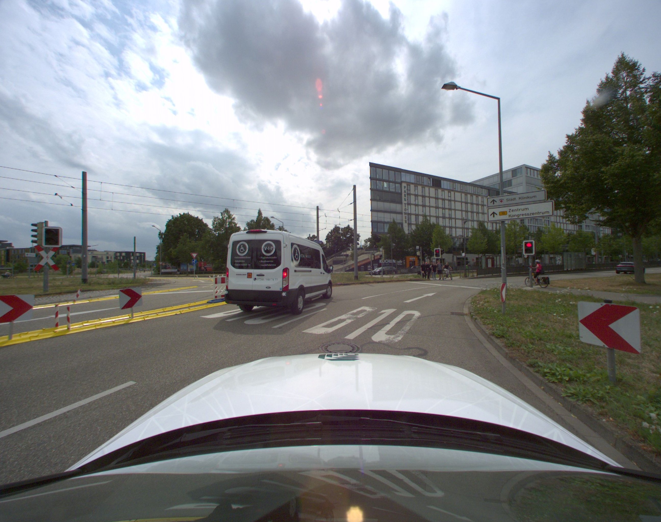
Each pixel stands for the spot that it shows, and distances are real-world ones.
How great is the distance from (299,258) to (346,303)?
3.31 m

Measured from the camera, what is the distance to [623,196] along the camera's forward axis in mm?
14900

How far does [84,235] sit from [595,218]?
39044mm

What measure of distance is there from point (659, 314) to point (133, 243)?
32521mm

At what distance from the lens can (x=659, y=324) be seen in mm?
6060

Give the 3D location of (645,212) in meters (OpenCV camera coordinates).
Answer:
(19.02, -2.84, 15.16)

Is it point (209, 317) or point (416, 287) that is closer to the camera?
point (209, 317)

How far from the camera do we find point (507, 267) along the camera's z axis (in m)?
29.9

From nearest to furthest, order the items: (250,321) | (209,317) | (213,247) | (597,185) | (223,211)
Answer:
(250,321)
(209,317)
(597,185)
(213,247)
(223,211)

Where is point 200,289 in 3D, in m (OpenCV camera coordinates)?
(-8.58, 1.89, 15.77)

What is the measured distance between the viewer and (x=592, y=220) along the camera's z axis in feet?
61.6

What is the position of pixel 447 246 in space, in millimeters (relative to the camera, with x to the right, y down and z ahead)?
(18829, -2230, 41430)

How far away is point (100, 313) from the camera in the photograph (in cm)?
793

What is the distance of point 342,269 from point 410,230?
19.3 metres

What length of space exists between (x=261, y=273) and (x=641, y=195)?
22.8m

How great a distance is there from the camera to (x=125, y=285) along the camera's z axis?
19097mm

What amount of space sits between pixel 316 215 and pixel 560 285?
2310cm

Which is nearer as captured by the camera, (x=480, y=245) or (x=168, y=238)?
(x=480, y=245)

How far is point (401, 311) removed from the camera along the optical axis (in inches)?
330

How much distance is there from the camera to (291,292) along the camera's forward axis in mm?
7023

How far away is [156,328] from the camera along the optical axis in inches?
241

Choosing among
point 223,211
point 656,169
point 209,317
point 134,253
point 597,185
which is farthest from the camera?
point 223,211

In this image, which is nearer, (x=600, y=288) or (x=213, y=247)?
(x=600, y=288)
